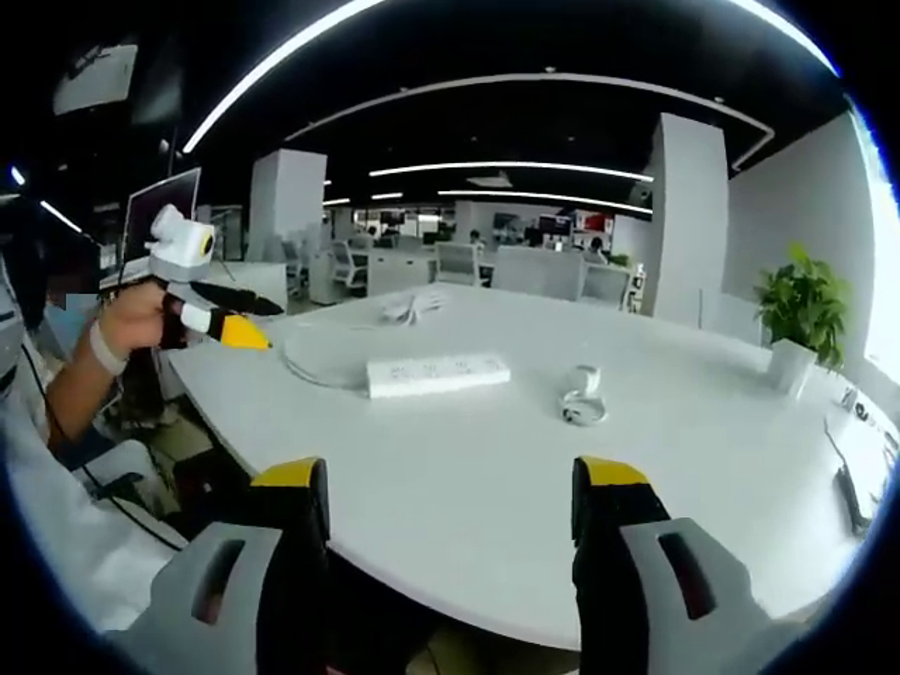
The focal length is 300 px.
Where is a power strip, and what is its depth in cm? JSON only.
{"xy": [439, 373], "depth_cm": 39.9}
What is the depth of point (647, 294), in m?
2.53
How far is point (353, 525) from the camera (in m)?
0.18
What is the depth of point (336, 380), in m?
0.41
